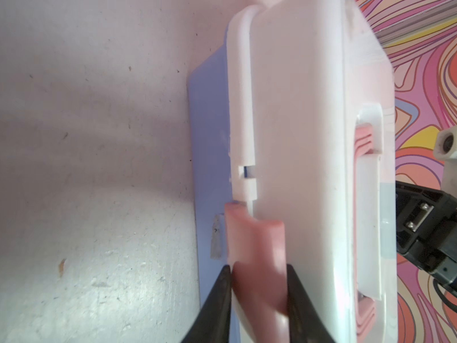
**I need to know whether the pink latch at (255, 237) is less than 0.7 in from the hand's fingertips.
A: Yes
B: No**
B

